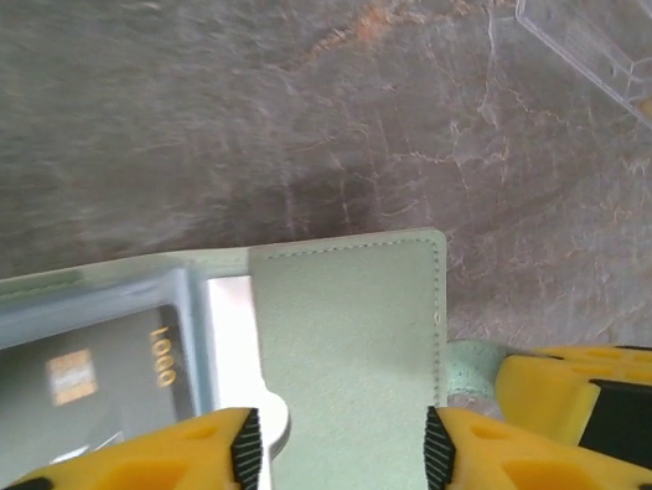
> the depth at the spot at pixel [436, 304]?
16.4 centimetres
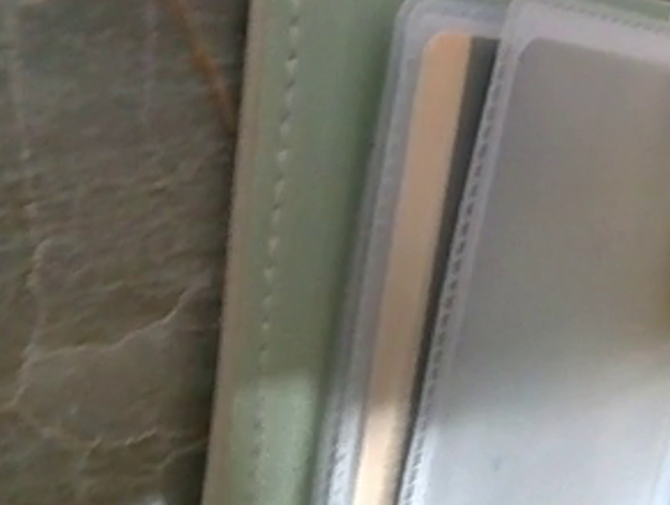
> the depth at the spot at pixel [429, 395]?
10.8 centimetres
